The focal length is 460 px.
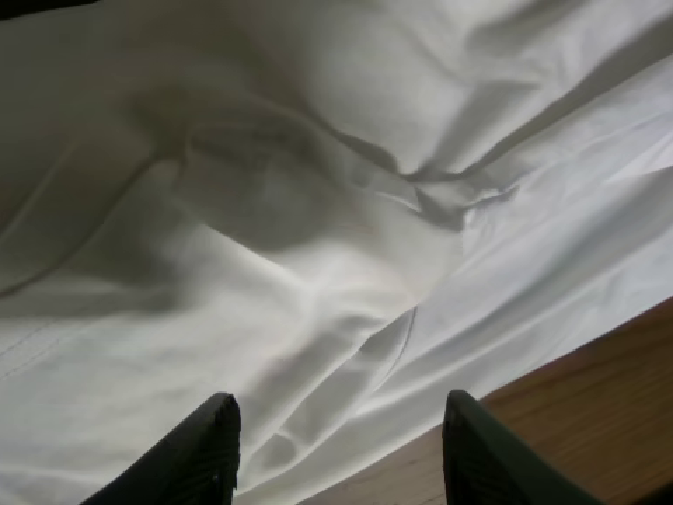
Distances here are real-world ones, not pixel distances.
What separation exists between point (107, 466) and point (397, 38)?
7.10 inches

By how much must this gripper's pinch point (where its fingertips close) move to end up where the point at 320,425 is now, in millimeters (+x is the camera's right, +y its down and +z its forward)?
(-5, 36, 87)

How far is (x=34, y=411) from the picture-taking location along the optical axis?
0.488 feet

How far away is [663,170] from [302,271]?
0.517ft

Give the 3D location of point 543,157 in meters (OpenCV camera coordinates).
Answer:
(0.076, -0.035, 0.167)

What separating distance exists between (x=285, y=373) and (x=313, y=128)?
3.53 inches

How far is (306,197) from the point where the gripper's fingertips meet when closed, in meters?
0.08

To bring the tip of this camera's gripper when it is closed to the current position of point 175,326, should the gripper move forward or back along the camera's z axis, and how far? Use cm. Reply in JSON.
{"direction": "forward", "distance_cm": 5.5}

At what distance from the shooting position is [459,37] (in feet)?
0.48

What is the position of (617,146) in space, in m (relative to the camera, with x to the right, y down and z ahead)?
(0.108, -0.041, 0.175)

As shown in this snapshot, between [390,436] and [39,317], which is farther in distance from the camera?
[390,436]

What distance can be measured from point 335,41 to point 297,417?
5.36 inches

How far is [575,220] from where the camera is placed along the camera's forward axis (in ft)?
0.60

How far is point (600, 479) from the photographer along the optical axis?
251 mm

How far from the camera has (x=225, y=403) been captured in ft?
0.28

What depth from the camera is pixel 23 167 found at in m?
0.13

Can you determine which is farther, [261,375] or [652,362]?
[652,362]

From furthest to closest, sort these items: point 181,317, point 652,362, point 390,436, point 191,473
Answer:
point 652,362, point 390,436, point 181,317, point 191,473

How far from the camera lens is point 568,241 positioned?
188mm

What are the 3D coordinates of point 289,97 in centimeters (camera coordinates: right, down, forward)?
(-1.4, -4.7, 13.9)

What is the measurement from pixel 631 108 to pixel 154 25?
169mm

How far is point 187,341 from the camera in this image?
0.15 metres

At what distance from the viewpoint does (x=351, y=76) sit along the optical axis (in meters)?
0.14

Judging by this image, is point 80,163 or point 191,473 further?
point 80,163

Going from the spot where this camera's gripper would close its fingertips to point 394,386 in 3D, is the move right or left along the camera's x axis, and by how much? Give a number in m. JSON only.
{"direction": "right", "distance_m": 0.026}

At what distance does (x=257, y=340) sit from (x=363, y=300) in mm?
41

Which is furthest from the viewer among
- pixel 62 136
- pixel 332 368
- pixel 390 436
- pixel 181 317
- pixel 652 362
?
pixel 652 362
